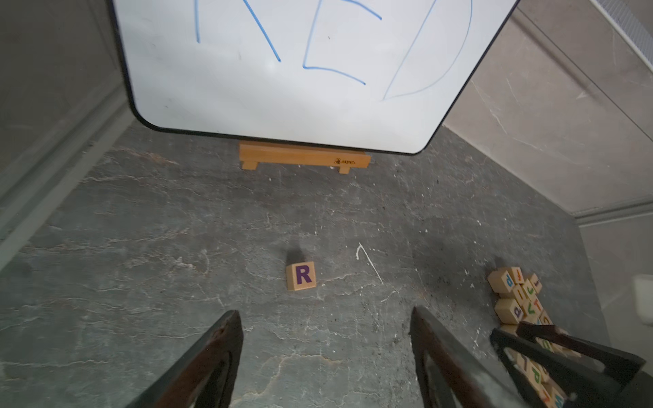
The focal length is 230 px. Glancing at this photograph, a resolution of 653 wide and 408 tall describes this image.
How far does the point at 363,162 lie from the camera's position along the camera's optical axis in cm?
35.1

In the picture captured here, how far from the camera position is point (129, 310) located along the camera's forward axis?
0.228 m

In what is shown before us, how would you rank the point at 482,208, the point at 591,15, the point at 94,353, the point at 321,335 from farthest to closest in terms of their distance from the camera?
the point at 482,208, the point at 591,15, the point at 321,335, the point at 94,353

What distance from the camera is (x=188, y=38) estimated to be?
0.672ft

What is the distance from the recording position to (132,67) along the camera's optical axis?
0.670 feet

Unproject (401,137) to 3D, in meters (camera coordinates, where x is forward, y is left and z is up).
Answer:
(0.371, -0.124, 0.088)

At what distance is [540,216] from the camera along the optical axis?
0.641 m

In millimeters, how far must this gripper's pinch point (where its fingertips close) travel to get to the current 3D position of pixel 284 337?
219

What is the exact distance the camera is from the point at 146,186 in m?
0.269

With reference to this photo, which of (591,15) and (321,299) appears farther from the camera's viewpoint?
(591,15)

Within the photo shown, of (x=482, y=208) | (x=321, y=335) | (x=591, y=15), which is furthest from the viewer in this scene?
(x=482, y=208)

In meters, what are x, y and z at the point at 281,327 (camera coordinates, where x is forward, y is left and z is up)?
(0.279, 0.055, -0.152)

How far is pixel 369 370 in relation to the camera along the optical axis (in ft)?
1.004

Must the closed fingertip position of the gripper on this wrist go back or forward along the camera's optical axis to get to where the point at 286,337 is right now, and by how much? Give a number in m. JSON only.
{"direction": "forward", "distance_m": 0.183}

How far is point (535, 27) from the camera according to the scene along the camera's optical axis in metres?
0.404

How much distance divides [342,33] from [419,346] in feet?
0.872

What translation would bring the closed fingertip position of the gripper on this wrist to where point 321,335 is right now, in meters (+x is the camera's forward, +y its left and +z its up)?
(0.200, 0.006, -0.119)

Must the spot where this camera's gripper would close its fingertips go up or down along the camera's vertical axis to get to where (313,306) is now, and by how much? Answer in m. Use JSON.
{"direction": "down", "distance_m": 0.088}

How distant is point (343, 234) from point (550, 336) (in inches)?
9.73

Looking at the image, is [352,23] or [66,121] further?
[66,121]

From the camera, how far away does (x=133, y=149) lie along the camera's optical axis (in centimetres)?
27.5

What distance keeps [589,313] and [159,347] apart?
92.5cm

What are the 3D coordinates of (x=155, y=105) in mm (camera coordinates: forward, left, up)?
(230, 172, 84)

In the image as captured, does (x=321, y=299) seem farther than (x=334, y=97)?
Yes

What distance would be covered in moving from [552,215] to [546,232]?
9.3 centimetres

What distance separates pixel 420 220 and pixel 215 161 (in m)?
0.366

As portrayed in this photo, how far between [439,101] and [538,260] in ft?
1.652
